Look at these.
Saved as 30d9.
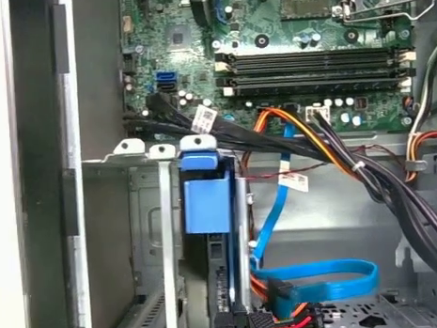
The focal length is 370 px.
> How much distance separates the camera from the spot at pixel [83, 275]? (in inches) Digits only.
6.9
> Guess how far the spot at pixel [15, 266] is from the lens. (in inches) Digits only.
13.8
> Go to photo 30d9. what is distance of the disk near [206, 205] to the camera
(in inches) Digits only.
7.2
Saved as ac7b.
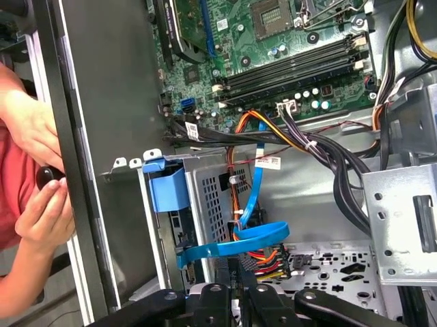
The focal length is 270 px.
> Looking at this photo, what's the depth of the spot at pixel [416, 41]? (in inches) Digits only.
8.7
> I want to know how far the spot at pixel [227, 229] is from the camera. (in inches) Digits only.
9.9
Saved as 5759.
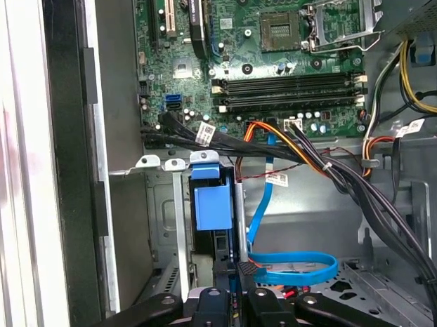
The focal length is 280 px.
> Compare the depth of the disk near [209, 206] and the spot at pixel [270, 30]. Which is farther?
spot at pixel [270, 30]
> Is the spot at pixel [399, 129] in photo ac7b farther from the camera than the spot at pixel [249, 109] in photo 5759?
nope
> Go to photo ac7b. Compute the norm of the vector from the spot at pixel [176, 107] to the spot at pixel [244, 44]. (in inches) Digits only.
4.6
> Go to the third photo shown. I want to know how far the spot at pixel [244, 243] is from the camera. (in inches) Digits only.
7.0
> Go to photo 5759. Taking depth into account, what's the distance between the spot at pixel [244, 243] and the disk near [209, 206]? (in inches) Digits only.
1.4
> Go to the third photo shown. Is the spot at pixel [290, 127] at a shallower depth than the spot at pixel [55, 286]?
yep
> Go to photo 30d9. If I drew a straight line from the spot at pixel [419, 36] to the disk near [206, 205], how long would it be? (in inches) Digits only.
10.4
